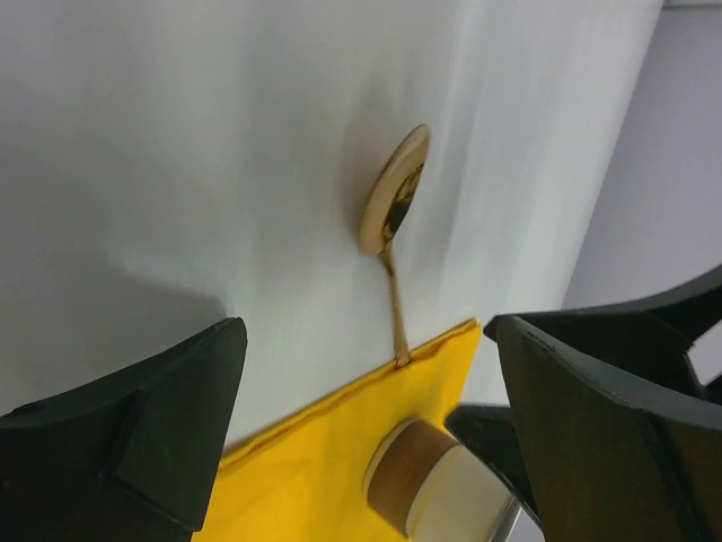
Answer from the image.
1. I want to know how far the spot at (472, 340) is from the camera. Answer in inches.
That's 13.2 inches.
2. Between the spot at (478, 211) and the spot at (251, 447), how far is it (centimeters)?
Roughly 18.7 centimeters in a straight line.
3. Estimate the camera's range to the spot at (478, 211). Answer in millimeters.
That's 276 millimeters.
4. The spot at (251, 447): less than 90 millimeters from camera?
no
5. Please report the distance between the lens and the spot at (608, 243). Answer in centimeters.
Somewhere near 57.7 centimeters.
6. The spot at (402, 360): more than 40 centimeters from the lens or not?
no
